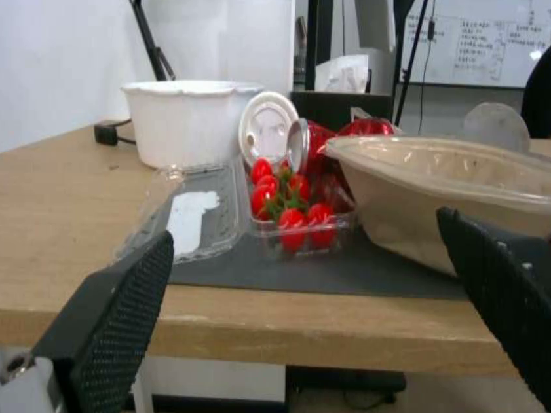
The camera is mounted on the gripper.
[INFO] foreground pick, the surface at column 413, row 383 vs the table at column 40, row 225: table at column 40, row 225
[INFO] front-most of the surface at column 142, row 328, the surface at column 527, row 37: surface at column 142, row 328
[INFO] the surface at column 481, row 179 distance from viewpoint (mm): 291
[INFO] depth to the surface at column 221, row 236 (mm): 286
